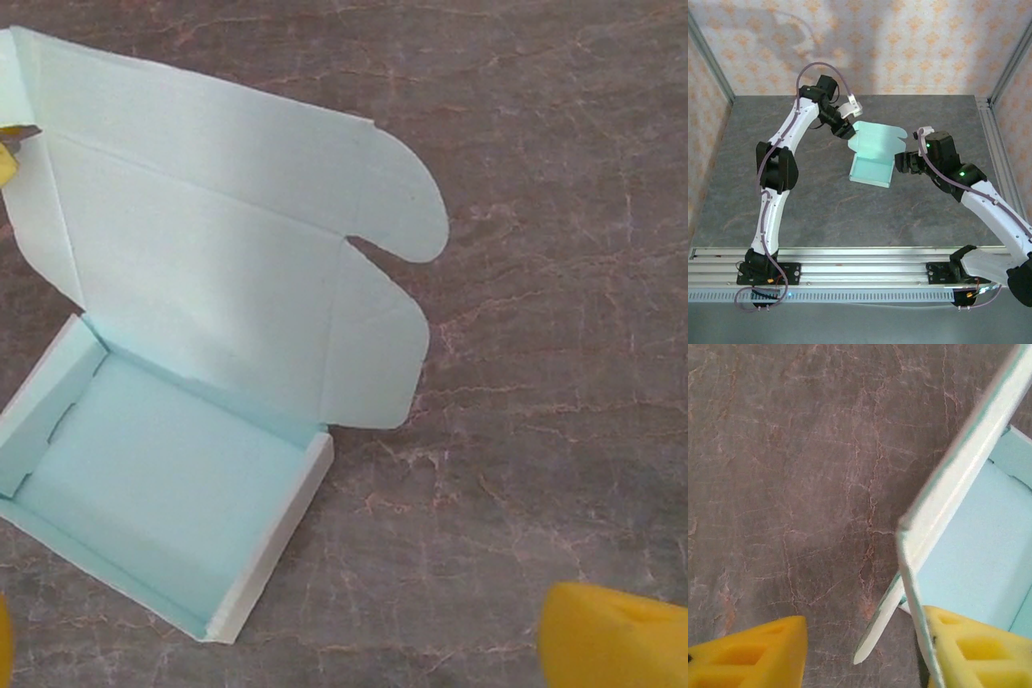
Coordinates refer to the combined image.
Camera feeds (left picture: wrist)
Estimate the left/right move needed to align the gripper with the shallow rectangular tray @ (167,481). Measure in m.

0.053 to the left

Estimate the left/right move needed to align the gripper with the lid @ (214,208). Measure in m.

0.020 to the left

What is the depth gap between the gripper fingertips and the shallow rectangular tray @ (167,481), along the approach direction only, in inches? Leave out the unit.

7.9

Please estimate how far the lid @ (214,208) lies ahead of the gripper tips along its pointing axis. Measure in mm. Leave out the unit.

163

